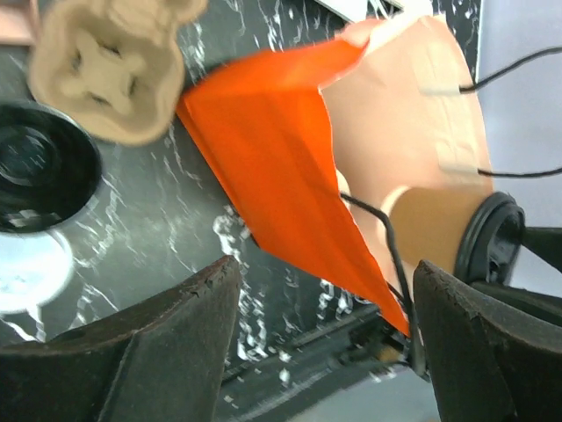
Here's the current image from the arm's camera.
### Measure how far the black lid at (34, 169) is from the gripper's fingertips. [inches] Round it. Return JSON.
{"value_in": 12}

